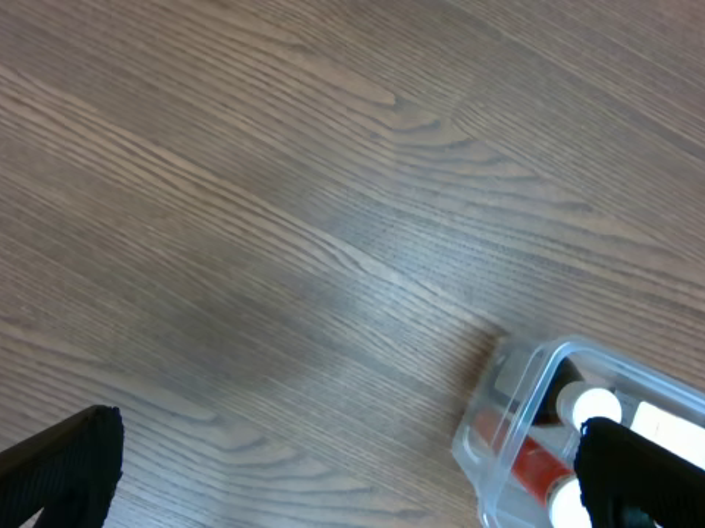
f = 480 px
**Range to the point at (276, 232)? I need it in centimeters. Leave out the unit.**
36.5

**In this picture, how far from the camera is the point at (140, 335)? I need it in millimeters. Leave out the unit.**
353

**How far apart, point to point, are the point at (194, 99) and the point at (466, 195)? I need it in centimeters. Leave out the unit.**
22.3

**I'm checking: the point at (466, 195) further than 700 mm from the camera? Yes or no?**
No.

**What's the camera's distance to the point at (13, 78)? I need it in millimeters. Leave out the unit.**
345

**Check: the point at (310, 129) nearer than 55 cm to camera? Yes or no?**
Yes.

